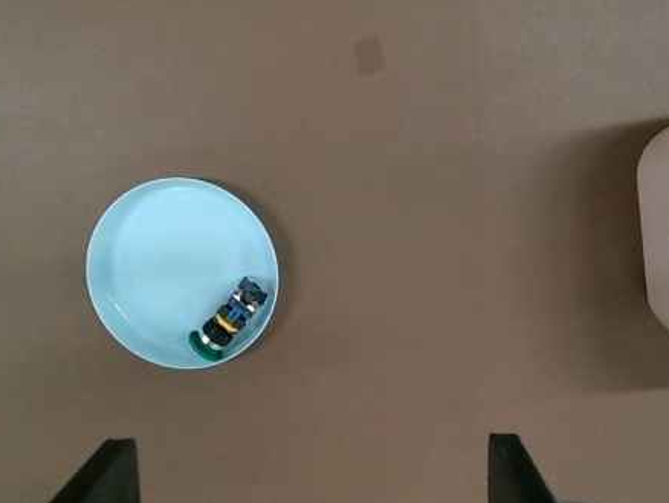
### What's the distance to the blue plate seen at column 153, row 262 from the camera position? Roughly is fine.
about 58 cm

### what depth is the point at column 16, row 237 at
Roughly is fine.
about 59 cm

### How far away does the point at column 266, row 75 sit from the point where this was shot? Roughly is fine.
about 54 cm

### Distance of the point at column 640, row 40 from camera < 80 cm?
yes

